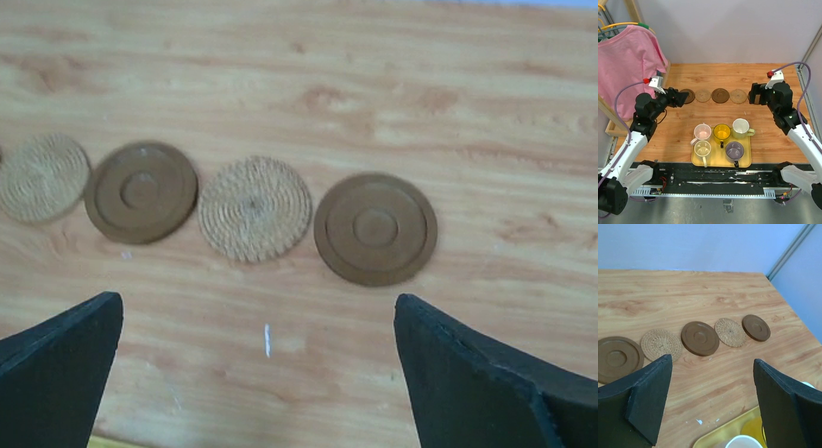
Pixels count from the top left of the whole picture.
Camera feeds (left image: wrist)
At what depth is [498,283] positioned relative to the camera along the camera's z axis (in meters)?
0.407

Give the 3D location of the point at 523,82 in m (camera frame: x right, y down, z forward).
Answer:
(0.231, -0.145, 0.492)

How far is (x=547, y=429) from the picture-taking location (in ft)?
0.223

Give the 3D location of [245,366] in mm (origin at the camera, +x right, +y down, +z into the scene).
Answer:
(-45, 120, 382)

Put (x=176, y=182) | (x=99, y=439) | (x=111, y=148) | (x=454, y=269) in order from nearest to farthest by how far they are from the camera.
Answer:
(x=99, y=439) → (x=454, y=269) → (x=176, y=182) → (x=111, y=148)

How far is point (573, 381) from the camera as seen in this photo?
0.081m

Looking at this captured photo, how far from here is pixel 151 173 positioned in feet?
1.477

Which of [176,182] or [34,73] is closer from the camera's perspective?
[176,182]

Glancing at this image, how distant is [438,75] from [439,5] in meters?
0.100

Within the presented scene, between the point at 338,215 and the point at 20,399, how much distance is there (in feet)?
1.164

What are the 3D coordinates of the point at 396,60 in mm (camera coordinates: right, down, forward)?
(104, -175, 508)

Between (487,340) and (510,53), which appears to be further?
(510,53)

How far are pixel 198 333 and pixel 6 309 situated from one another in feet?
0.598

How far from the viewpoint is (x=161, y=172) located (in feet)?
1.477

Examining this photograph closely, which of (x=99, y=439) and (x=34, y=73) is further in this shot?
(x=34, y=73)

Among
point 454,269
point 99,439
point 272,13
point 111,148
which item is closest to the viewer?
point 99,439

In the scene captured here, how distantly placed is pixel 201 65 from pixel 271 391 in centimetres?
35.4

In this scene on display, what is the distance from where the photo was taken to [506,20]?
20.68 inches

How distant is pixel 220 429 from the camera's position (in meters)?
0.362

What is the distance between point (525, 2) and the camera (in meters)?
0.533

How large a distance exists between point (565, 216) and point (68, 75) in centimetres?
53.4

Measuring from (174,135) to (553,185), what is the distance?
0.371 m

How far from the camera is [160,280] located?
415 mm
